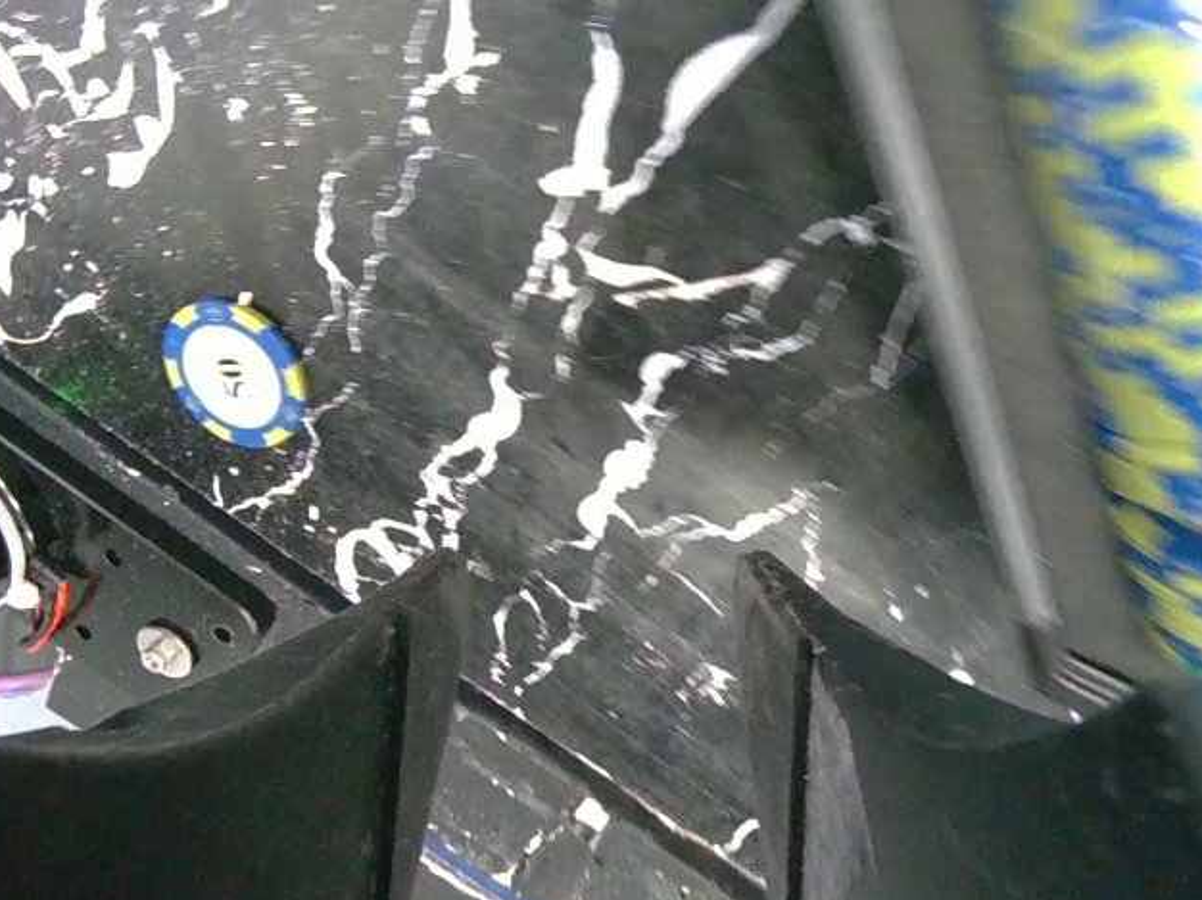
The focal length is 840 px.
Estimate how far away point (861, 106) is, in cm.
15.3
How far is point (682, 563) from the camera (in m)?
0.207
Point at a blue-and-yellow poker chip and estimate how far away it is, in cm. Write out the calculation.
Location: (233, 369)
Edge pixels: (178, 312), (293, 434)
Apparent span = √((293 − 178)² + (434 − 312)²) = 168 px
Real span ≈ 4.1 cm
Distance = focal length × real span / apparent span = 840 × 4.1 / 168 = 20.5 cm
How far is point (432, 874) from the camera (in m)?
0.287
